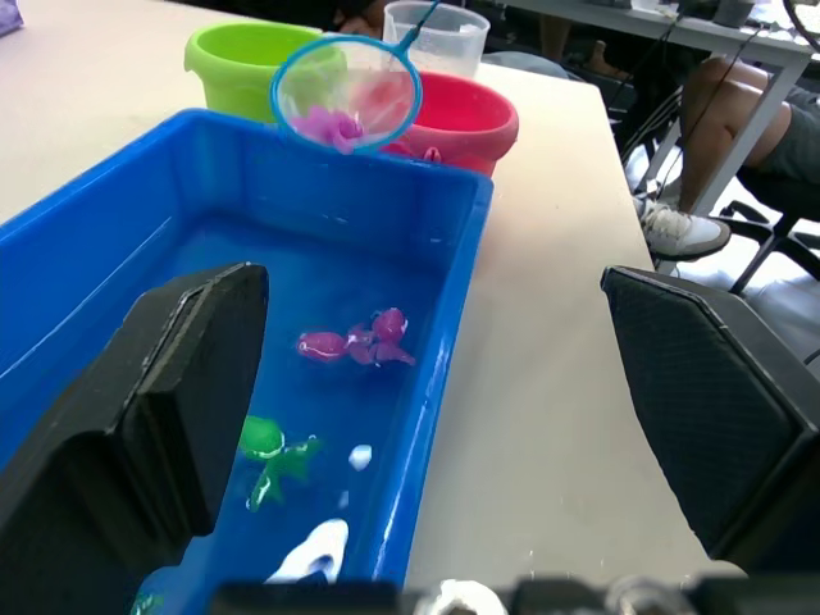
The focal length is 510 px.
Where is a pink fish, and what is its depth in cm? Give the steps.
Location: (326, 346)
Endpoints: (296, 347), (346, 347)
Size in pixels = 346 - 296 = 50 px
Real size ≈ 2.4 cm
Depth = focal length * real size / size in pixels = 510 * 2.4 / 50 = 24.5 cm
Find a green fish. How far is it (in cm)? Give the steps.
Location: (263, 438)
Endpoints: (252, 510), (282, 434)
Size in pixels = sqrt((282 - 252)^2 + (510 - 434)^2) = 82 px
Real size ≈ 3.0 cm
Depth = focal length * real size / size in pixels = 510 * 3.0 / 82 = 18.7 cm
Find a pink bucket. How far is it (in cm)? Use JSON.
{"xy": [456, 140], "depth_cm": 28.9}
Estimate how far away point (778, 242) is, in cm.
140.3
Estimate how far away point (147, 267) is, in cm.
27.8
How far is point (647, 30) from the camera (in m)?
1.009
